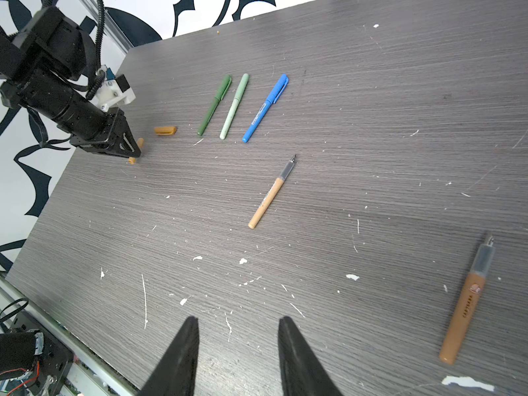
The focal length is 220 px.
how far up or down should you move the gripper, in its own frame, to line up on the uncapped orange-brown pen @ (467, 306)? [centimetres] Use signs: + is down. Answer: 8.3
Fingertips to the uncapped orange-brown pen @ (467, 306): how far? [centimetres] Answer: 23.7
